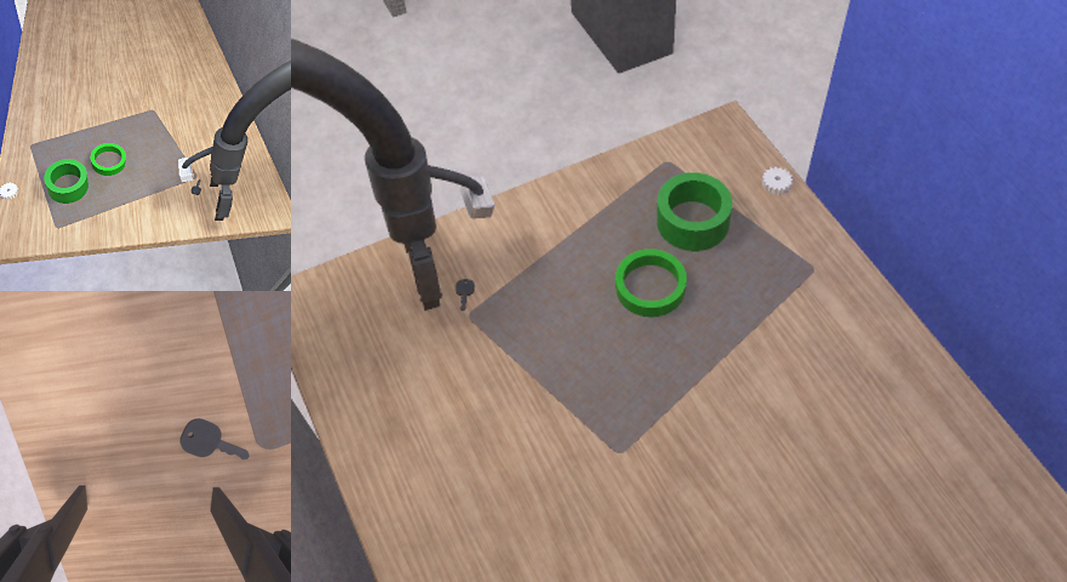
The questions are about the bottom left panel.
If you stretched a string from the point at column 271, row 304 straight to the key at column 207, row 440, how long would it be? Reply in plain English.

distance from the point at column 271, row 304 to the key at column 207, row 440 is roughly 8.4 cm

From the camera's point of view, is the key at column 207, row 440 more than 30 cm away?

No.

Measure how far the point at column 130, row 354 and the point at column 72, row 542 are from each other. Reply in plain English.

The distance from the point at column 130, row 354 to the point at column 72, row 542 is 16.2 cm.

